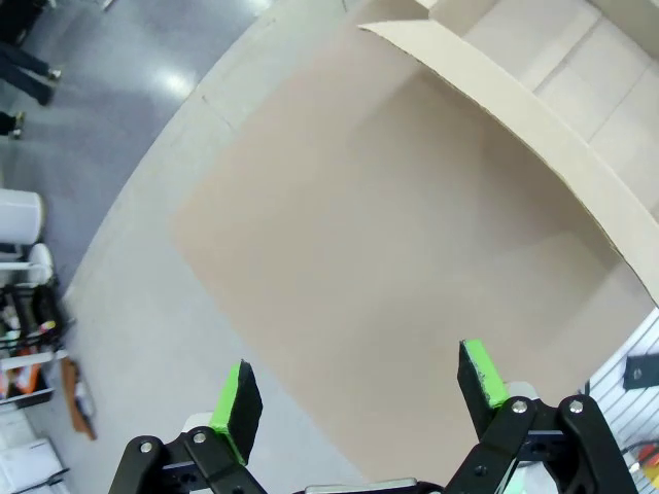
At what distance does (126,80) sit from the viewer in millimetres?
1713

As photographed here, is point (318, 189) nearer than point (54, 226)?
Yes

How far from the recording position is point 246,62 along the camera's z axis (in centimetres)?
148.6

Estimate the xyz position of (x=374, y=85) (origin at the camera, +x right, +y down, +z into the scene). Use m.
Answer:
(0.055, -0.241, 0.468)

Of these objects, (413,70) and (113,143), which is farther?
(113,143)

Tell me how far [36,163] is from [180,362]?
77.34 inches

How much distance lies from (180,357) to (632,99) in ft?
5.756

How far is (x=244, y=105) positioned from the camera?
148.3cm

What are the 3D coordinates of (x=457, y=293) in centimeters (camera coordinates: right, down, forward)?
(15.1, 3.8, 43.7)

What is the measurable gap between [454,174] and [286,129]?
0.243 meters

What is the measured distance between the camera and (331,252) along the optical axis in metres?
0.489

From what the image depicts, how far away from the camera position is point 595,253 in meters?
0.380

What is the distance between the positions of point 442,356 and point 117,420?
6.635ft

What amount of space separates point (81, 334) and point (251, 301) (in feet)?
6.264

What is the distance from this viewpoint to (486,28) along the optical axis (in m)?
0.417

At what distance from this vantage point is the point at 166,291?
157.7 centimetres

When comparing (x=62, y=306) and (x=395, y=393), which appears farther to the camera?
(x=62, y=306)

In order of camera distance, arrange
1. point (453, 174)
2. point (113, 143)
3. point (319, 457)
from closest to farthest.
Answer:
point (453, 174)
point (319, 457)
point (113, 143)

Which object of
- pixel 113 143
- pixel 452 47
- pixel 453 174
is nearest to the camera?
pixel 452 47

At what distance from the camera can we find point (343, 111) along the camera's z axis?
0.481 metres

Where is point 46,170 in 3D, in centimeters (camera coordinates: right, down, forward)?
(-199.4, -64.1, 198.3)

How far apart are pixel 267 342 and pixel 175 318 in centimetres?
121.4

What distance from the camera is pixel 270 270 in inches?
20.36
